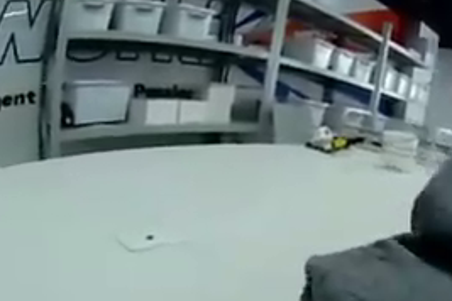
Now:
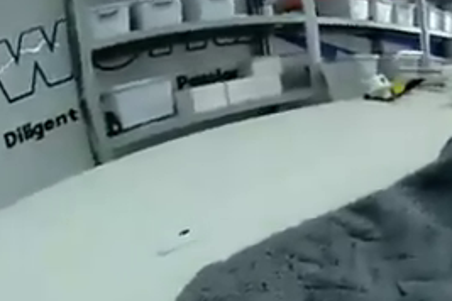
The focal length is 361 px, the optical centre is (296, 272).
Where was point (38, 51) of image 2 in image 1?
[18, 23]
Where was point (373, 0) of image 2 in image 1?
[337, 51]
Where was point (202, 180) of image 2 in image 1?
[161, 194]
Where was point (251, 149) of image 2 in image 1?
[203, 175]
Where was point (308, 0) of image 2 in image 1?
[278, 39]
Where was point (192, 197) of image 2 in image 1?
[154, 207]
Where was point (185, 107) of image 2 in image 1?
[137, 116]
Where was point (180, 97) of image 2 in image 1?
[134, 105]
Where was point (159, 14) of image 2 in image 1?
[139, 19]
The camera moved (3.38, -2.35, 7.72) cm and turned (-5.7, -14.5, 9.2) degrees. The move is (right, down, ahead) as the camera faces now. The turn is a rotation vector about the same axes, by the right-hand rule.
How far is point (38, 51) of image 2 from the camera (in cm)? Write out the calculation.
Same point in image 1: (18, 23)
Lens distortion: too large to triangulate
Estimated depth ≈ 152.7 cm
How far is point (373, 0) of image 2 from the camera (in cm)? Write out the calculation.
Same point in image 1: (337, 51)
Lens distortion: too large to triangulate
Estimated depth ≈ 240.4 cm
